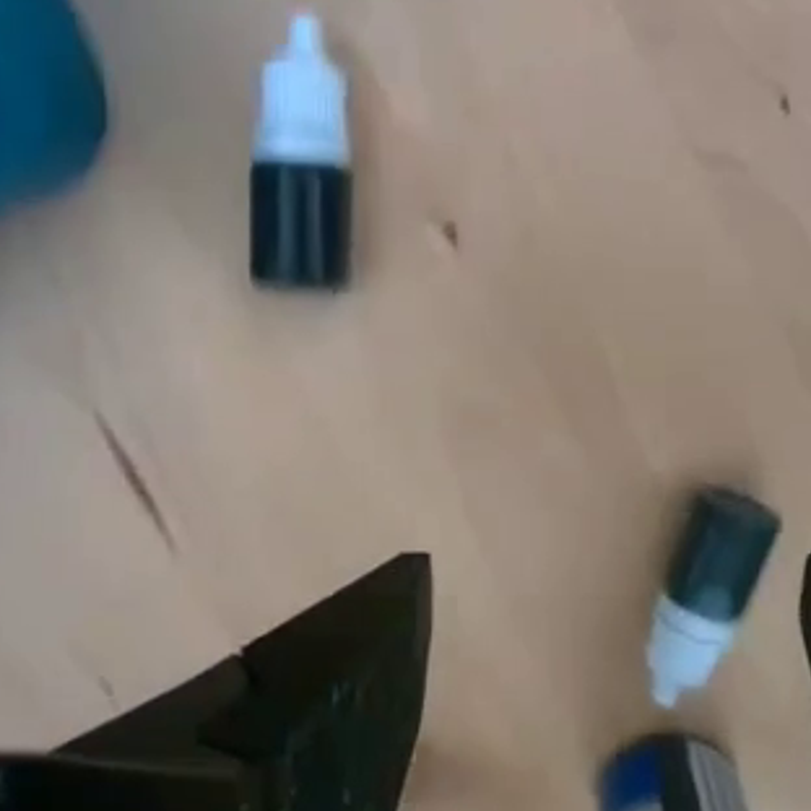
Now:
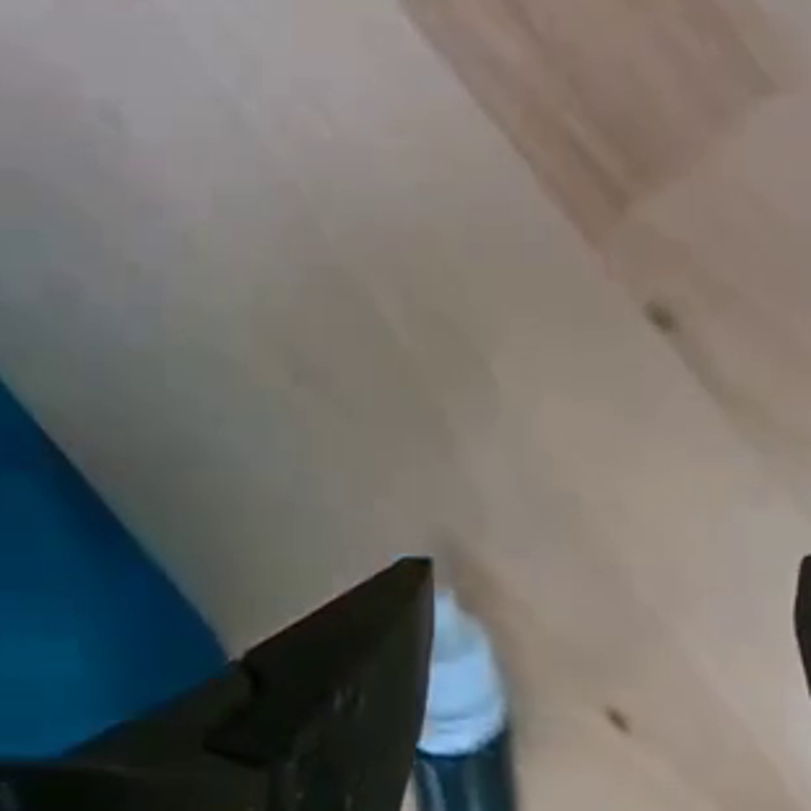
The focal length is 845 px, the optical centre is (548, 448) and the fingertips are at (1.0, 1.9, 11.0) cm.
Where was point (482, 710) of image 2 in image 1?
[328, 137]
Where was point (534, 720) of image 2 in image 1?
[374, 196]
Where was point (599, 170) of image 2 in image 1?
out of view
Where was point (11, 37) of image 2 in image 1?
out of view
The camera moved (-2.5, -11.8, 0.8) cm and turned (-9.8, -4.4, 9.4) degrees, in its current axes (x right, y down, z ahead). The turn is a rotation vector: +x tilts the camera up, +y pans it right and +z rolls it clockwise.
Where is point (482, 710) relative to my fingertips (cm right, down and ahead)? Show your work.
Match in image 1: (328, 137)
Lens distortion: small
With the camera's turn undone = (328, 137) rotated by (9.8, 4.4, -9.4) degrees = (319, 8)
Disparity in y = 8 - 710 = -702 px
Pixels from centre = 8 - 448 = -440 px
Depth = (focal length * move down - pixels from centre * move ahead) / disparity = (845 * (-11.8) - (-440) * 0.8) / (-702) = (-9971 - (-352)) / (-702) = -9619 / (-702) = 13.7 cm
Right of the camera = (x - centre x) * depth / focal length = (482 - 548) * 13.7 / 845 = -1.1 cm
Down from the camera = (y - centre y) * depth / focal length = (710 - 448) * 13.7 / 845 = 4.2 cm
Offset = (right, down, depth) - fingertips = (-1.1, 4.2, 13.7) - (1.0, 1.9, 11.0) = (-2.1, 2.3, 2.7) cm
Between the fingers? no
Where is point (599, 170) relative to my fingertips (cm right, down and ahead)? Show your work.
Match in image 1: out of view, so can't triangulate
Estimated depth: about 11.9 cm
Right of the camera = (x - centre x) * depth / focal length = (599 - 548) * 11.9 / 845 = 0.7 cm
Down from the camera = (y - centre y) * depth / focal length = (170 - 448) * 11.9 / 845 = -3.9 cm
Offset = (right, down, depth) - fingertips = (0.7, -3.9, 11.9) - (1.0, 1.9, 11.0) = (-0.3, -5.8, 0.9) cm
Between the fingers? no
